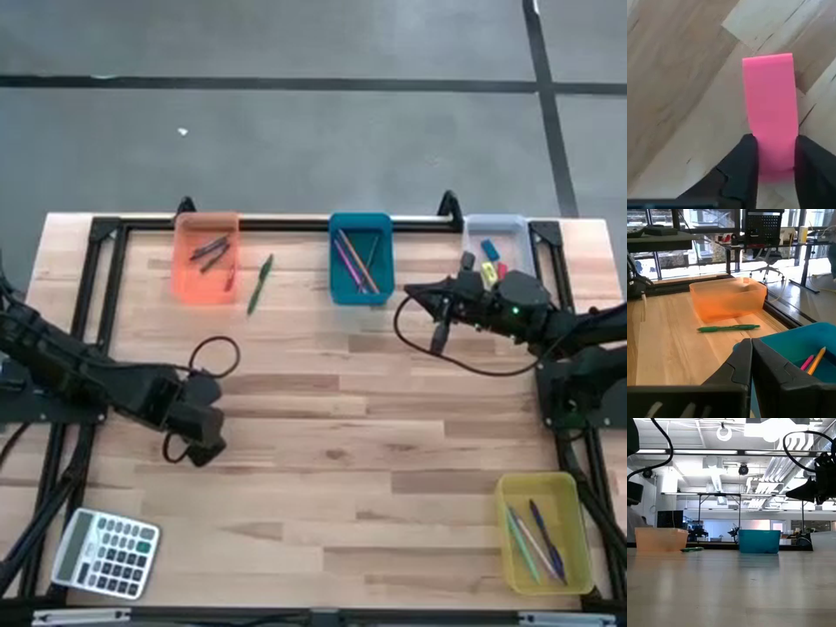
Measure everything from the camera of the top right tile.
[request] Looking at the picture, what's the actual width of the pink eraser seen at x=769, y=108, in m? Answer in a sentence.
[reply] The true width of the pink eraser seen at x=769, y=108 is 0.018 m.
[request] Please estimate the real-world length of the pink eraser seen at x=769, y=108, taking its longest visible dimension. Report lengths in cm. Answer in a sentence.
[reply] Based on the photo, the length of the pink eraser seen at x=769, y=108 is estimated at 4.7 cm.
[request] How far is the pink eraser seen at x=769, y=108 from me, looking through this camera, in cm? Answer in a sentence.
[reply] The camera sees the pink eraser seen at x=769, y=108 at a depth of 9.8 cm.
